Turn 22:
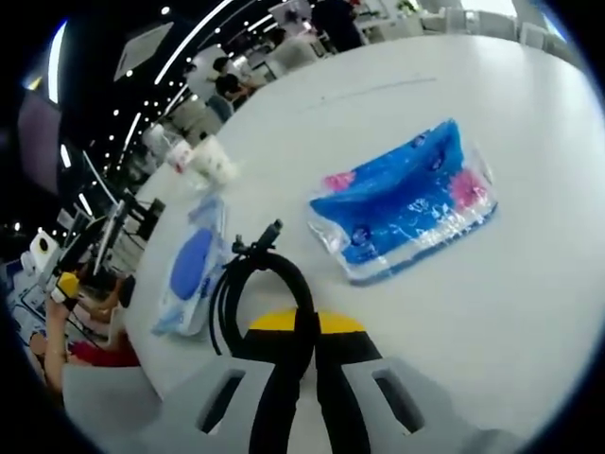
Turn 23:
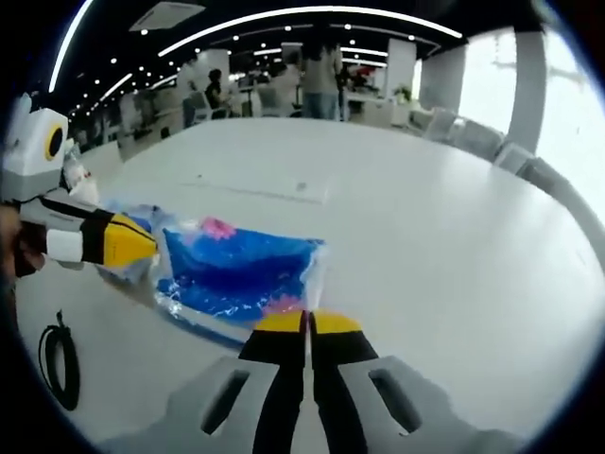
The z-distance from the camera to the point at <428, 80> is 334.6cm.
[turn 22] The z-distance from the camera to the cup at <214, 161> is 30.1cm.
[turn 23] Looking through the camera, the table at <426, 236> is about 21.3cm away.
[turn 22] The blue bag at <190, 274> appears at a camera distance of 21.5cm.
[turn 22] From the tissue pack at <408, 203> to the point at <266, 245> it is 10.9cm.
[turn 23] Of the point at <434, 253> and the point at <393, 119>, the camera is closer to the point at <434, 253>.
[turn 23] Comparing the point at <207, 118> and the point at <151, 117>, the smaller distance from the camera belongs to the point at <207, 118>.
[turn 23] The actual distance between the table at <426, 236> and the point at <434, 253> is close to 2.7cm.
